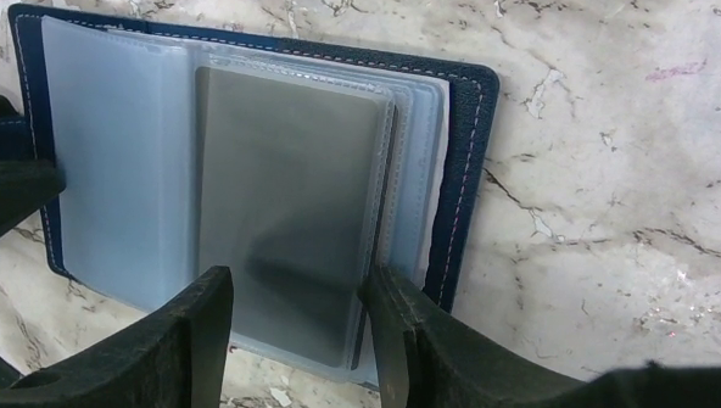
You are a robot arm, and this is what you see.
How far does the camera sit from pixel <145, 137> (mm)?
Approximately 159 mm.
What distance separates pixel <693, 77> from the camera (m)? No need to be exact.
Close to 0.12 m.
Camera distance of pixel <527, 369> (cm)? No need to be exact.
Approximately 8 cm.
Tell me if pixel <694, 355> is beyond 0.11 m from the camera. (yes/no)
Yes
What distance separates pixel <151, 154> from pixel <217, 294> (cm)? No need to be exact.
Estimated: 6 cm.
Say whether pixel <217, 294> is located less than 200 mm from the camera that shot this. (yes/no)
Yes
